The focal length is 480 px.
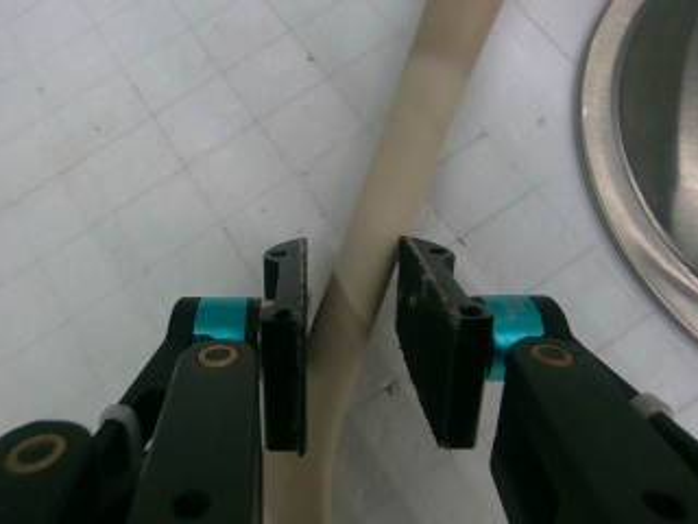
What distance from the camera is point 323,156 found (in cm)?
12.7

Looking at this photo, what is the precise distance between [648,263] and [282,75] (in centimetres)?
10.5

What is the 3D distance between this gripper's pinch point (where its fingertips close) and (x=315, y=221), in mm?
21

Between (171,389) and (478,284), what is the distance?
0.08 m

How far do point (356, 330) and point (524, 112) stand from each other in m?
0.08

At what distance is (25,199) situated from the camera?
12.6cm

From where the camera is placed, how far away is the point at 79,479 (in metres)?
0.04

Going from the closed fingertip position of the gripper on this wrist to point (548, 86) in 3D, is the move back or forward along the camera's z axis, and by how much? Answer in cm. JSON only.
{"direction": "forward", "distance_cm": 1.8}

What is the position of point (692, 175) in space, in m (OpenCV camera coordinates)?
(0.082, -0.021, 0.121)

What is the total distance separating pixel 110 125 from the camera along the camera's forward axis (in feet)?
0.43

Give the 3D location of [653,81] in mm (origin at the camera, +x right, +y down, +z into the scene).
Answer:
(77, -46, 127)

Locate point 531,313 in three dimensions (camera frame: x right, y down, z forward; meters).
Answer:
(0.028, 0.008, 0.077)

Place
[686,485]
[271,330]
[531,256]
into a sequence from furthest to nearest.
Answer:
1. [531,256]
2. [271,330]
3. [686,485]

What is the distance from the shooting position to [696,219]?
11.8 centimetres

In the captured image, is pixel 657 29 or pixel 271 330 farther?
pixel 657 29

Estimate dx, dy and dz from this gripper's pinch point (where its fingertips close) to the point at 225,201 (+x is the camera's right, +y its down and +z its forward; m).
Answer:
(-0.032, -0.022, 0.012)

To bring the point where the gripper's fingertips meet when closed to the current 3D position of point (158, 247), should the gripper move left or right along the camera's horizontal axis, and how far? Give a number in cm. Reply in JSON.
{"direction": "left", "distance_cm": 4.9}

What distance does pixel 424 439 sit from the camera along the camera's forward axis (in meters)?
0.11

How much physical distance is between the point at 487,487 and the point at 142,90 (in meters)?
0.14

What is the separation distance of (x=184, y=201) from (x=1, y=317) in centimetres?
5.8

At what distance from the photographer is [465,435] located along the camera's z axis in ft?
0.25

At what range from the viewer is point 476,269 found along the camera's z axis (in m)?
0.12

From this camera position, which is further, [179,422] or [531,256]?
[531,256]

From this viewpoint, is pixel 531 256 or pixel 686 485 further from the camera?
pixel 531 256

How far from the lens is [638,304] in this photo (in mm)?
117

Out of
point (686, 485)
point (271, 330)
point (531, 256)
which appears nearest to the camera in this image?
point (686, 485)

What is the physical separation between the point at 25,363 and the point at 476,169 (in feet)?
0.42
